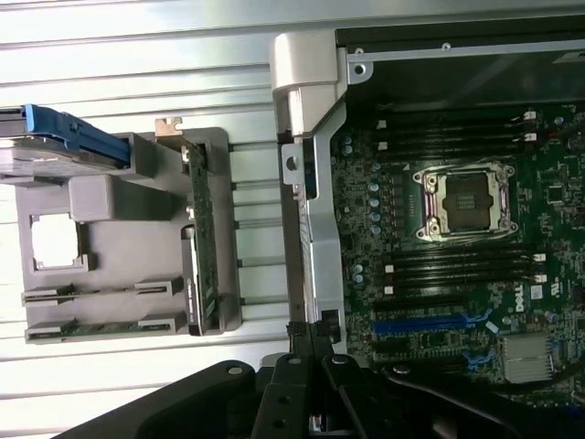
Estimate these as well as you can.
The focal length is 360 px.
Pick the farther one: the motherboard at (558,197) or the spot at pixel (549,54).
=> motherboard at (558,197)
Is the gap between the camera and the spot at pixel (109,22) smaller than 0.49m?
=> Yep
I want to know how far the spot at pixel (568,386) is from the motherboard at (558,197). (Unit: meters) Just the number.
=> 0.193
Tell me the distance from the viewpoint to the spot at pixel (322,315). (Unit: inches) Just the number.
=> 8.1
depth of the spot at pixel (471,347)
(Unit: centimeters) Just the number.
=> 36.0
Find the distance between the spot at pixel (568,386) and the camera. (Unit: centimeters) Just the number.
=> 36.2
